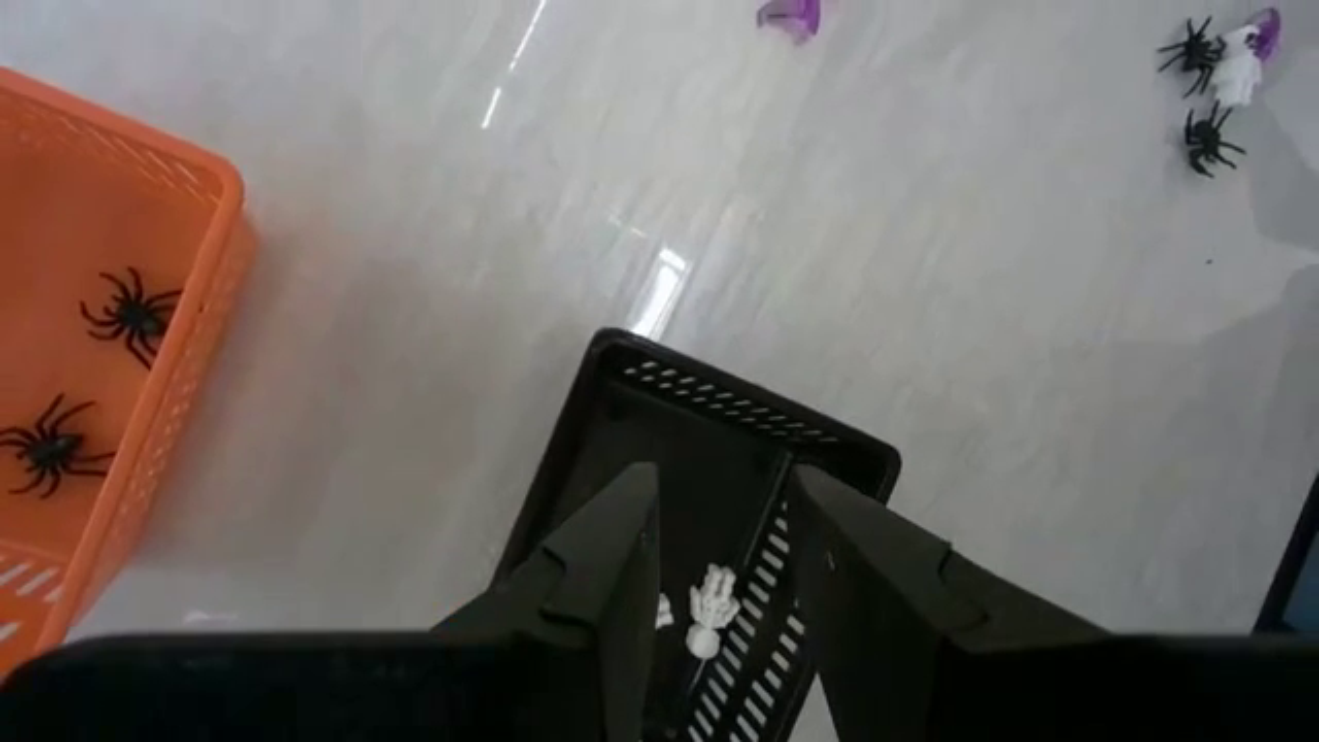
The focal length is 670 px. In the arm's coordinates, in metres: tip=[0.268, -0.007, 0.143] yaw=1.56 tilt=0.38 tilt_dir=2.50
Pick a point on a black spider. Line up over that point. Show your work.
Black spider: at (48, 446)
Spot straight below the gripper: (607, 412)
Error right in the image ≈ -0.177 m
Error up in the image ≈ -0.007 m
Image right, in the arm's axes = (cos(yaw), sin(yaw)) = (cos(1.56), sin(1.56)) = (0.011, 1.000)
Image up, in the arm's axes = (-sin(yaw), cos(yaw)) = (-1.000, 0.011)
Move = error right × image right + error up × image up = -0.177 × (0.011, 1.000) + (-0.007) × (-1.000, 0.011) = (0.005, -0.177) m
Goal = tip + move = (0.268, -0.007) + (0.005, -0.177) = (0.273, -0.184) m
Length of the move = √(0.005² + (-0.177)²) = 0.177 m
Lined up to begin with (within 0.02 m)? 0.177 ≥ 0.02, so no
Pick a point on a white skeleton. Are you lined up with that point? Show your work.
White skeleton: at (716, 606)
Spot straight below the gripper: (607, 412)
Error right in the image ≈ 0.041 m
Error up in the image ≈ -0.076 m
Image right, in the arm's axes = (cos(yaw), sin(yaw)) = (cos(1.56), sin(1.56)) = (0.011, 1.000)
Image up, in the arm's axes = (-sin(yaw), cos(yaw)) = (-1.000, 0.011)
Move = error right × image right + error up × image up = 0.041 × (0.011, 1.000) + (-0.076) × (-1.000, 0.011) = (0.076, 0.040) m
Goal = tip + move = (0.268, -0.007) + (0.076, 0.040) = (0.344, 0.033) m
Length of the move = √(0.076² + 0.040²) = 0.086 m
Lined up (within 0.02 m)? 0.086 ≥ 0.02, so no
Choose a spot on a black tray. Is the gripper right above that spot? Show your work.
Black tray: at (656, 409)
Spot straight below the gripper: (607, 412)
Error right in the image ≈ 0.018 m
Error up in the image ≈ 0.000 m
Image right, in the arm's axes = (cos(yaw), sin(yaw)) = (cos(1.56), sin(1.56)) = (0.011, 1.000)
Image up, in the arm's axes = (-sin(yaw), cos(yaw)) = (-1.000, 0.011)
Move = error right × image right + error up × image up = 0.018 × (0.011, 1.000) + 0.000 × (-1.000, 0.011) = (0.000, 0.018) m
Goal = tip + move = (0.268, -0.007) + (0.000, 0.018) = (0.268, 0.011) m
Length of the move = √(0.000² + 0.018²) = 0.018 m
Lined up (within 0.02 m)? 0.018 < 0.02, so yes
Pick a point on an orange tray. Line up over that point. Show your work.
Orange tray: at (120, 198)
Spot straight below the gripper: (607, 412)
Error right in the image ≈ -0.155 m
Error up in the image ≈ 0.070 m
Image right, in the arm's axes = (cos(yaw), sin(yaw)) = (cos(1.56), sin(1.56)) = (0.011, 1.000)
Image up, in the arm's axes = (-sin(yaw), cos(yaw)) = (-1.000, 0.011)
Move = error right × image right + error up × image up = -0.155 × (0.011, 1.000) + 0.070 × (-1.000, 0.011) = (-0.072, -0.154) m
Goal = tip + move = (0.268, -0.007) + (-0.072, -0.154) = (0.196, -0.161) m
Length of the move = √((-0.072)² + (-0.154)²) = 0.170 m
Lined up to begin with (within 0.02 m)? 0.170 ≥ 0.02, so no
